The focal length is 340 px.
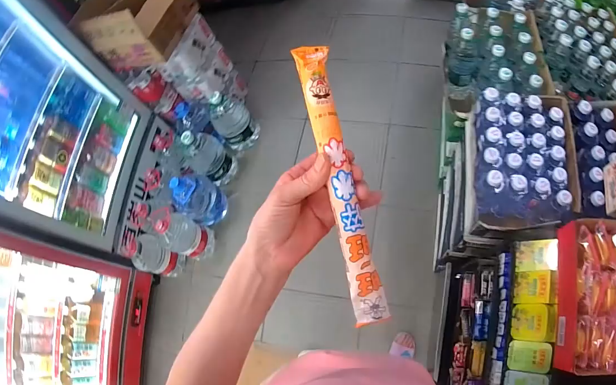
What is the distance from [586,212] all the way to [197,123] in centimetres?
153.2

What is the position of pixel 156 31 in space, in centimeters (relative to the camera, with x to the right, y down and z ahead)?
(-53.4, -55.5, 99.7)

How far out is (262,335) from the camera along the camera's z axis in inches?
51.92

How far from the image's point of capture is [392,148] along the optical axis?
57.70 inches

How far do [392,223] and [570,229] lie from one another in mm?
947

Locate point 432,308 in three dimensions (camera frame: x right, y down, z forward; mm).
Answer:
(469, 439, 1187)

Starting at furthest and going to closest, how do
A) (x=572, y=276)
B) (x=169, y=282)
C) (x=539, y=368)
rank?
(x=169, y=282) > (x=539, y=368) > (x=572, y=276)

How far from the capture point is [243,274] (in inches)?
12.16

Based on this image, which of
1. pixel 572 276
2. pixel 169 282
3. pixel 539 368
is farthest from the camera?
pixel 169 282

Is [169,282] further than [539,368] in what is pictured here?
Yes

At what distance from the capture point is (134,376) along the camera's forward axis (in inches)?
49.13

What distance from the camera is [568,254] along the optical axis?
0.40 meters

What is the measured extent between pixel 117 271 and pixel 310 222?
1263mm

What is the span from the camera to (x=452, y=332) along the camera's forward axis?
895 mm

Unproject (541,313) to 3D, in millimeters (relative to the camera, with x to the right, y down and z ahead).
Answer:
(410, 206, 475)

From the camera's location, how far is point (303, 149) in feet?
5.04

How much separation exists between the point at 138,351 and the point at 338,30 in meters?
2.00

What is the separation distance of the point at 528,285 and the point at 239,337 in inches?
20.67

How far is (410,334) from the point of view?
3.784 ft

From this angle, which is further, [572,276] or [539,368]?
[539,368]

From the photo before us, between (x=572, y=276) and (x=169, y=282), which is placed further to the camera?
(x=169, y=282)

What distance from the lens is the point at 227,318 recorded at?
1.010ft

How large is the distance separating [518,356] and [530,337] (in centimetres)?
4.9
